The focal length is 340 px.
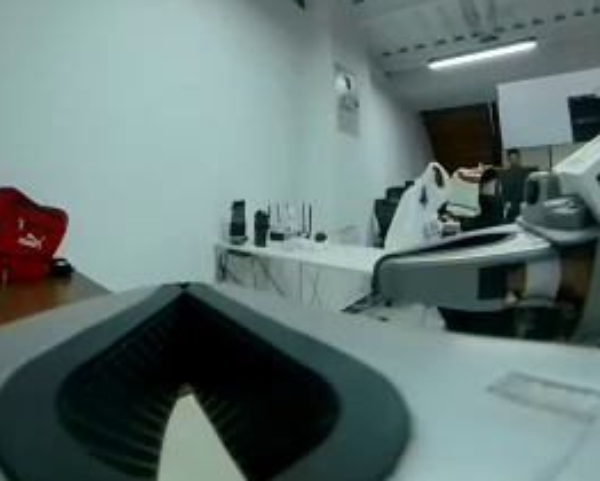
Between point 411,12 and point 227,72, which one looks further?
point 411,12

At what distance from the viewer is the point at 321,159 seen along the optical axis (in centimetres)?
268.4

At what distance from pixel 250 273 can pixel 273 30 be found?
1.723 m

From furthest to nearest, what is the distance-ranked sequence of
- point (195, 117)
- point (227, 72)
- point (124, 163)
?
1. point (227, 72)
2. point (195, 117)
3. point (124, 163)

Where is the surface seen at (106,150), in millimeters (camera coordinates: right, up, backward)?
(-802, 353, -1269)

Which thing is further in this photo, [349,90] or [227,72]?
[349,90]

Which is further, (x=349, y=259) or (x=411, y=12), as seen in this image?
(x=411, y=12)

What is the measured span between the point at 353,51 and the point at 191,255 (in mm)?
2435

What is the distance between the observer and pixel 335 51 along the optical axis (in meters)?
2.668

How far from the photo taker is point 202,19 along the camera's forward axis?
5.407ft

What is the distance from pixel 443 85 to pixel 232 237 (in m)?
4.081

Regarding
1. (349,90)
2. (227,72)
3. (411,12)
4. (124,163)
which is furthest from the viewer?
(411,12)

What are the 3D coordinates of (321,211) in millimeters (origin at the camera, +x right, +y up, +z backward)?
(164, 210, -2727)

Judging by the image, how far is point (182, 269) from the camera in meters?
1.754

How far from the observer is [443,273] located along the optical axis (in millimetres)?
219

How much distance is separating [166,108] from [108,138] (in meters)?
0.370

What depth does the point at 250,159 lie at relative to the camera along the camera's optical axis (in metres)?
2.147

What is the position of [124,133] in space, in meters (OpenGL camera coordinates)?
(-0.755, 0.446, -1.336)

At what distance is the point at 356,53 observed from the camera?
306.0 cm

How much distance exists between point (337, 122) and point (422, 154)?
330.1 centimetres

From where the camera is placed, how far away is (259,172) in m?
2.238

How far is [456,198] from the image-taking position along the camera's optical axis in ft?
8.496

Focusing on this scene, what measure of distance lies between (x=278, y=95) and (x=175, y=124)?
1.030 metres
